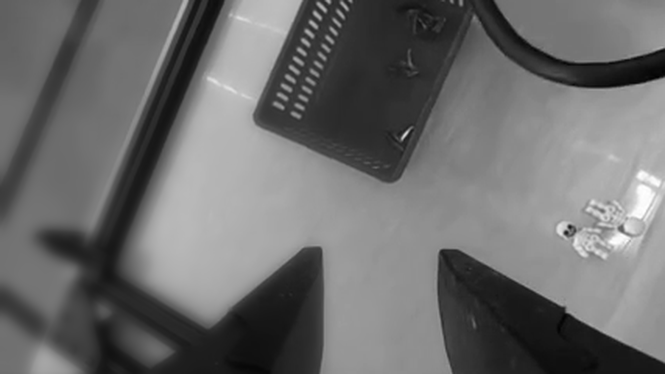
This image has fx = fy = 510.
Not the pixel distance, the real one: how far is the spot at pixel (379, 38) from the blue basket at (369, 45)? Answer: 0.4 in.
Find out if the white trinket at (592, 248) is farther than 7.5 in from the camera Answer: Yes.
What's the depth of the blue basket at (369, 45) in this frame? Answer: 15.2 in.
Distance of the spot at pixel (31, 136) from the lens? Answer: 64.0 in.
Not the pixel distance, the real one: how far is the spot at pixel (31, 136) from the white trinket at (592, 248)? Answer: 68.6 in.
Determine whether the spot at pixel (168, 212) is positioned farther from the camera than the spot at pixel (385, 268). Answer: Yes.
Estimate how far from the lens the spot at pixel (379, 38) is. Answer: 15.1 in.
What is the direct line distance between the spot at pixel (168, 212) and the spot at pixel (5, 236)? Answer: 59.2 in.
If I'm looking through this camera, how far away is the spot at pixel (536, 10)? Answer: 13.9 in.
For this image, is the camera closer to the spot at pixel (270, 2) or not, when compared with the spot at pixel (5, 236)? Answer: Yes.
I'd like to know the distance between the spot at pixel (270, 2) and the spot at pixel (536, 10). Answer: 8.3 in.
